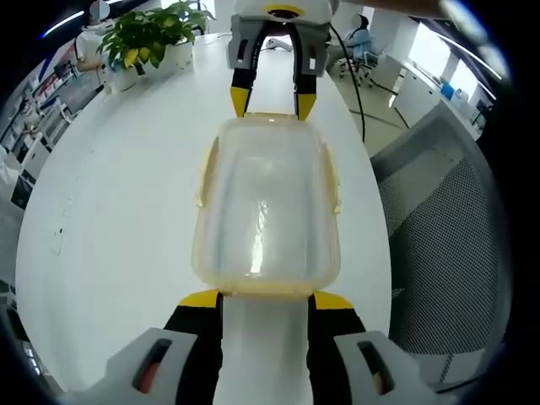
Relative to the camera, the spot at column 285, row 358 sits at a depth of 14.0 cm.
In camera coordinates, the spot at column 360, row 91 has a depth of 212.4 cm.
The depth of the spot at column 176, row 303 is 16.1 cm.
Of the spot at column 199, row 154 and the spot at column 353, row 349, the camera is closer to the spot at column 353, row 349.
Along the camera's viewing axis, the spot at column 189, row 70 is 43.8 cm out.
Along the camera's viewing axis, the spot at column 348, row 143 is 27.9 cm out.
